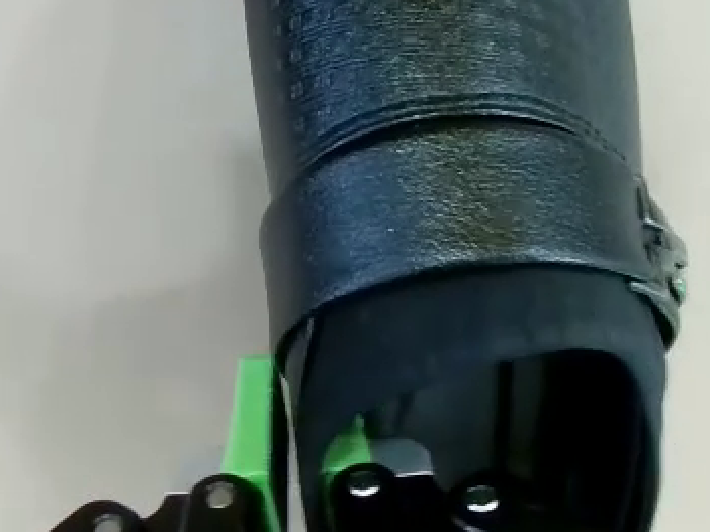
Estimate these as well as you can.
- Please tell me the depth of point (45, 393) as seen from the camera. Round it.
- About 20 cm
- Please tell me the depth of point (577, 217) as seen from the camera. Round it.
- About 11 cm
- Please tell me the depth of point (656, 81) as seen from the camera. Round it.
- About 19 cm
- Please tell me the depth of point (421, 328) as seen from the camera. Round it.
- About 10 cm
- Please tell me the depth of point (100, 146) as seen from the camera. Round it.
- About 18 cm
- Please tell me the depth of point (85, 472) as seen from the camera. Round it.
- About 21 cm
